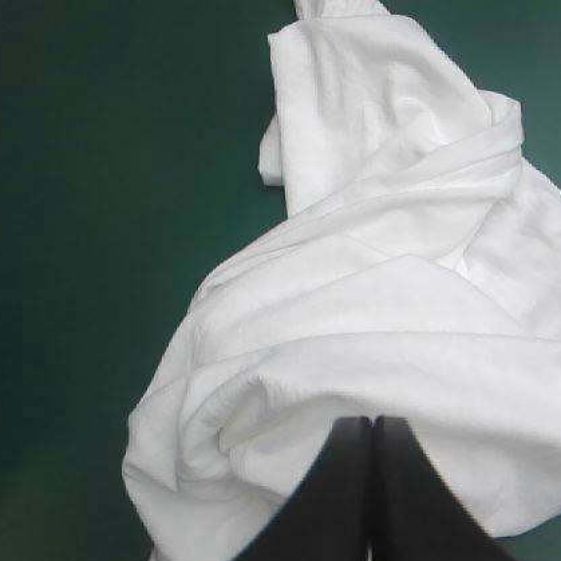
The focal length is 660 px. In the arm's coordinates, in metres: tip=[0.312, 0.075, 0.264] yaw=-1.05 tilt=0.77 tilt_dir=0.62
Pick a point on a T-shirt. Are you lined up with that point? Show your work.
T-shirt: pixel (473, 296)
Going straight down, the gripper lands at: (401, 526)
Offset right in the image ~ 0.034 m
Offset up in the image ~ 0.099 m
Image right, in the arm's axes = (cos(yaw), sin(yaw)) = (cos(-1.05), sin(-1.05)) = (0.498, -0.867)
Image up, in the arm's axes = (-sin(yaw), cos(yaw)) = (0.867, 0.498)
Move = offset right * image right + offset up * image up = 0.034 * (0.498, -0.867) + 0.099 * (0.867, 0.498) = (0.103, 0.020) m
Goal = tip + move = (0.312, 0.075) + (0.103, 0.020) = (0.415, 0.095) m
Distance to move = sqrt(0.103**2 + 0.020**2) = 0.105 m
Lined up (within 0.02 m)? 0.105 >= 0.02, so no
